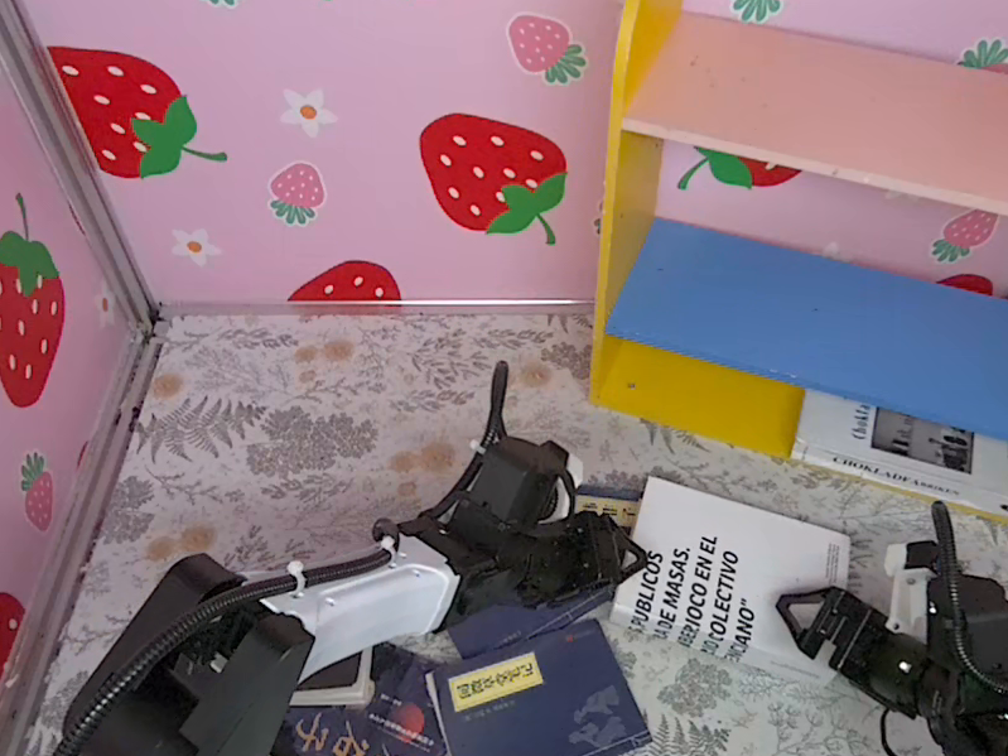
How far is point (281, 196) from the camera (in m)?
1.15
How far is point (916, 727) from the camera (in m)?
0.89
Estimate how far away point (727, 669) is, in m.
0.92
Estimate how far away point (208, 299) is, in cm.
128.1
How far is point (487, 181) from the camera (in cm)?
113.7
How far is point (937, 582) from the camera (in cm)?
74.3
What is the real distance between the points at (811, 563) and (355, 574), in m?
0.54
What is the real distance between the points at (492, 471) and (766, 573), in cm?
35.7
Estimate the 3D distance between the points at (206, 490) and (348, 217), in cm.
38.2
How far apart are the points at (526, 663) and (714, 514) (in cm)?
25.0
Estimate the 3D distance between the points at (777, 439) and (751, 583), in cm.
23.2
